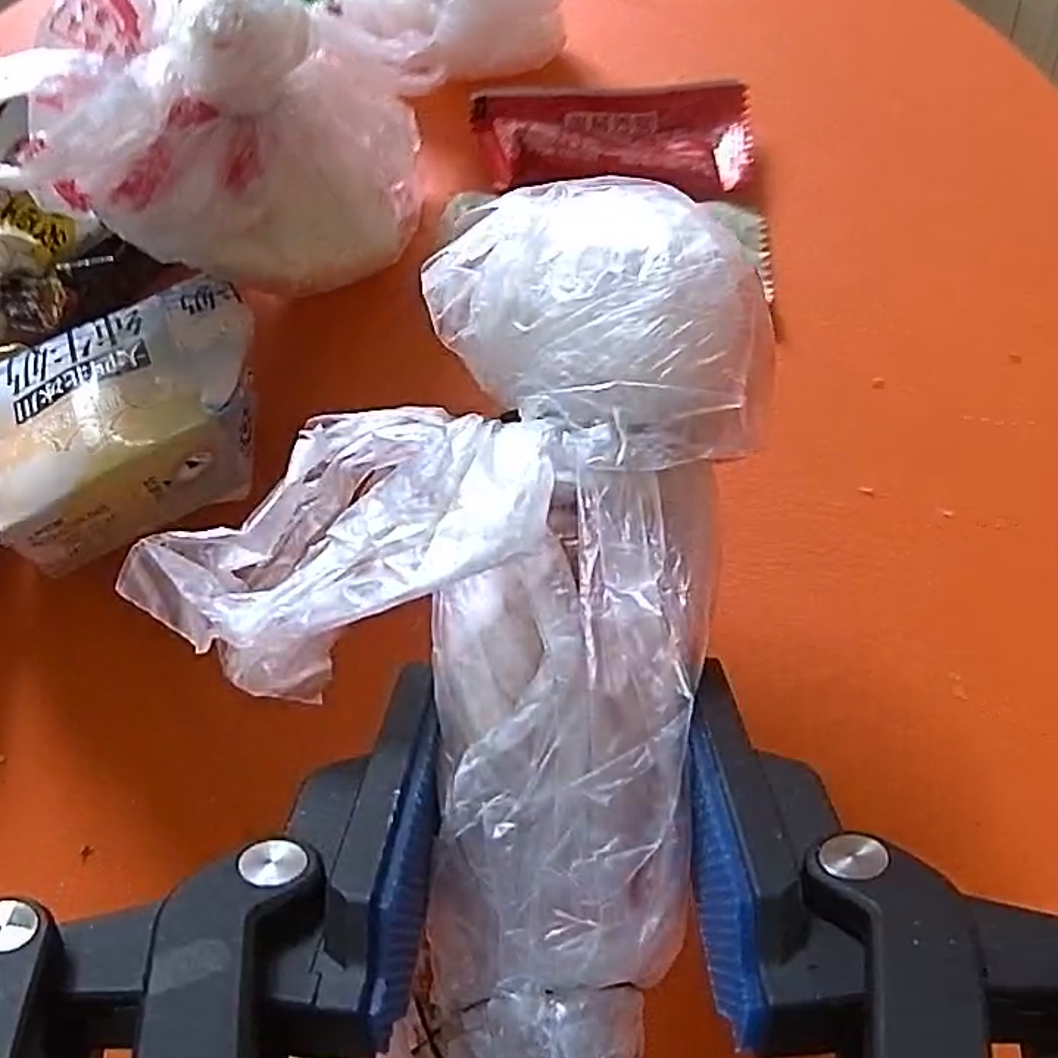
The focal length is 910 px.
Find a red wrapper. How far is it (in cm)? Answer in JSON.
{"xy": [674, 134], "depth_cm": 22.0}
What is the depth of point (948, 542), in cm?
16.6
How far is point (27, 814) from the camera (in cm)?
15.8
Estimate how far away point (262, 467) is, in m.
0.193
